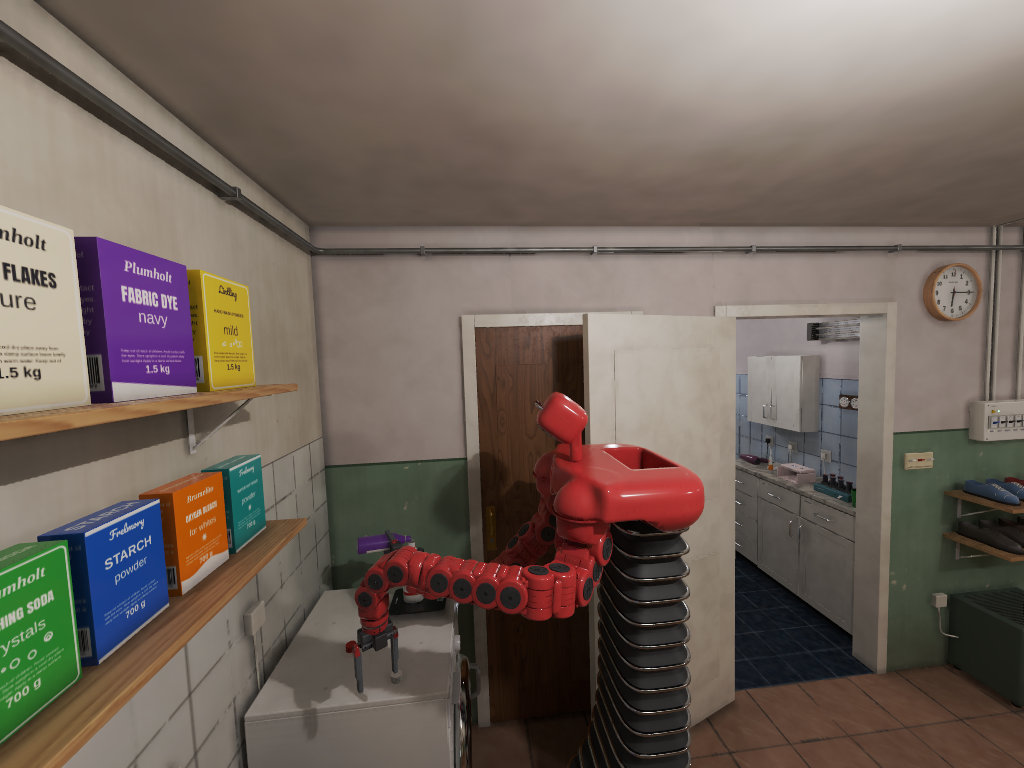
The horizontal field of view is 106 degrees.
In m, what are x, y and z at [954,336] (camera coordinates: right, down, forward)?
(2.396, -0.257, 2.095)

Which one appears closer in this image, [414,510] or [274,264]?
[274,264]

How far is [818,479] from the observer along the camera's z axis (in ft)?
9.420

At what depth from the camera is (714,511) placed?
188.5 cm

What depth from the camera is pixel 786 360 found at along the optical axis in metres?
3.018

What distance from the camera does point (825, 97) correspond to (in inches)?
37.91

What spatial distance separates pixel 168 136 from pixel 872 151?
2.006m

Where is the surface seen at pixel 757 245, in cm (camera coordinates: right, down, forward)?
(123.7, -69.8, 195.0)

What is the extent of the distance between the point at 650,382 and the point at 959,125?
45.10 inches

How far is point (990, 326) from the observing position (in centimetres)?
209.1

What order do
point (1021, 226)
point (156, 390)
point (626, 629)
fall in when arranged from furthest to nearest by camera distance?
point (1021, 226) > point (626, 629) > point (156, 390)

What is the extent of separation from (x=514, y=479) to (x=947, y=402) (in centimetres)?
240.9

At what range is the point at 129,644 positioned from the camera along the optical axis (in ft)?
1.992

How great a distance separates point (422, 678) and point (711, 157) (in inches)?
73.91

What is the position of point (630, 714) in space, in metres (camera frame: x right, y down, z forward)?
(0.355, 0.989, 1.158)

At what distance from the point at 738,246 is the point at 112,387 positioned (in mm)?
2267

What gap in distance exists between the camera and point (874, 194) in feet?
5.202

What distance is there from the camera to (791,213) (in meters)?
1.774

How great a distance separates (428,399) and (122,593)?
4.153 feet

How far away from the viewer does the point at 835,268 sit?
200.0 cm

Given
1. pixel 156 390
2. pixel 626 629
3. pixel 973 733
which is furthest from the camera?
pixel 973 733

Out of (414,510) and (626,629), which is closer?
(626,629)

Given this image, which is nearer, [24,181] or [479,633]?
[24,181]
